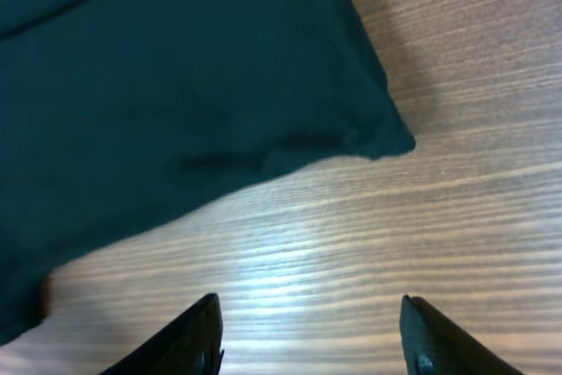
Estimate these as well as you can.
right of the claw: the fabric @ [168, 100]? No.
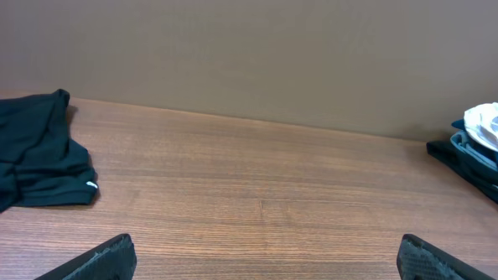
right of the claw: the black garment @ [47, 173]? No.
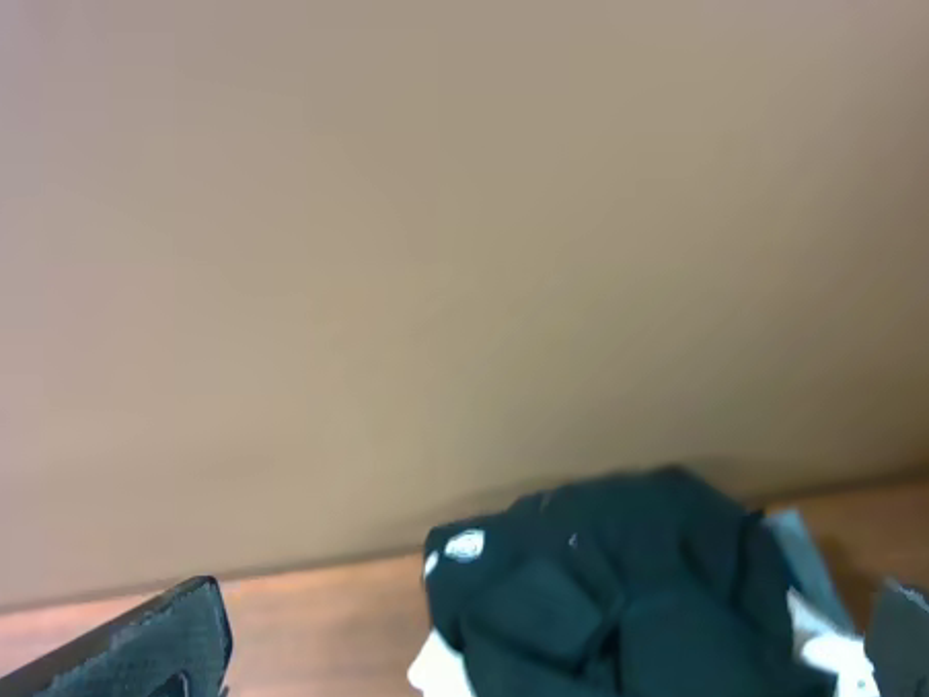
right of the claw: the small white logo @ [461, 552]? No.
